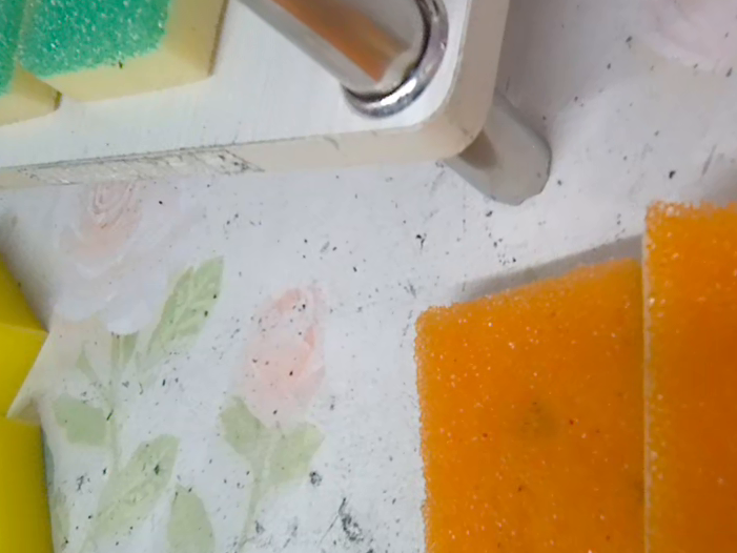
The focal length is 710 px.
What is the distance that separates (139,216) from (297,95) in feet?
0.590

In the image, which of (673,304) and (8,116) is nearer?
(673,304)

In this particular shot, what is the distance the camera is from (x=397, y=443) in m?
0.224

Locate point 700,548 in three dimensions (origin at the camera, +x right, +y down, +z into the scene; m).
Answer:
(0.066, 0.051, 0.126)

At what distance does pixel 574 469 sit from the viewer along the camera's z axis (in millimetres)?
163

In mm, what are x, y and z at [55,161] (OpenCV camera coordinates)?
(-103, -34, 270)

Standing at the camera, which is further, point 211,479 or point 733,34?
point 211,479

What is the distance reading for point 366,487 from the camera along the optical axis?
22.8 cm

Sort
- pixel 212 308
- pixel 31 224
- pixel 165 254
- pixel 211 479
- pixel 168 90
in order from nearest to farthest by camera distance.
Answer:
pixel 168 90 < pixel 211 479 < pixel 212 308 < pixel 165 254 < pixel 31 224

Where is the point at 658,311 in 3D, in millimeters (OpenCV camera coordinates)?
(63, 8, 144)

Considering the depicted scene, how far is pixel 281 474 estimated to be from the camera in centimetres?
25.4

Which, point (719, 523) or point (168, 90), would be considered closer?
point (719, 523)

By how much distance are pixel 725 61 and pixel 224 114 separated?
0.140 meters

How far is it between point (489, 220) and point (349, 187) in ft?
0.210

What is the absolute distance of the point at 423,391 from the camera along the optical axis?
19.9 centimetres

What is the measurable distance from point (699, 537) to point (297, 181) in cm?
20.3

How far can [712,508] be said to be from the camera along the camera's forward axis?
0.128 m

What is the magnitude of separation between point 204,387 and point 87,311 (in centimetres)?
9.7

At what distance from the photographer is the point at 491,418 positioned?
0.597 feet

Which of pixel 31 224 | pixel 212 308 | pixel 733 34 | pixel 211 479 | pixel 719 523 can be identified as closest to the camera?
pixel 719 523

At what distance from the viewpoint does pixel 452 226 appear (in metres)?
0.234

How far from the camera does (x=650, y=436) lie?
0.138 meters

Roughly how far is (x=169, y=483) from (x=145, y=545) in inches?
0.99
